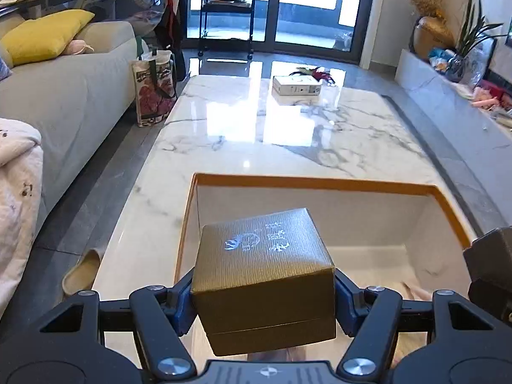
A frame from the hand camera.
Operator: Which way across the photo must the small white box near column 296, row 85 be dragged so that it reaches the slipper near column 82, row 271? Answer right or left.
Robot: left
Operator: Which horizontal direction does the small white box near column 296, row 85 take toward the grey box near column 507, row 254 in this image, right or left?
Robot: right
Operator: Someone wants to drag the slipper near column 82, row 271 to the olive-gold box near column 264, row 275. Do they drag it right or left in the picture?
Robot: right
Operator: Is the 3 cm opening of the gripper too small for the olive-gold box near column 264, row 275? (Y/N)
Robot: Y
